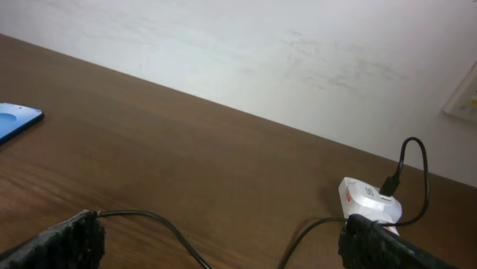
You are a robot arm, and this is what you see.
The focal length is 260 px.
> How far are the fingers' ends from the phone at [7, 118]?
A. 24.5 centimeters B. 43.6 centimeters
B.
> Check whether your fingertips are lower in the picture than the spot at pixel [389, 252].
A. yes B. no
B.
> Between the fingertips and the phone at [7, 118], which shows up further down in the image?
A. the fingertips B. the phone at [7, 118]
A.
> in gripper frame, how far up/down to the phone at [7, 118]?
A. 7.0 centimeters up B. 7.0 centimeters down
B.
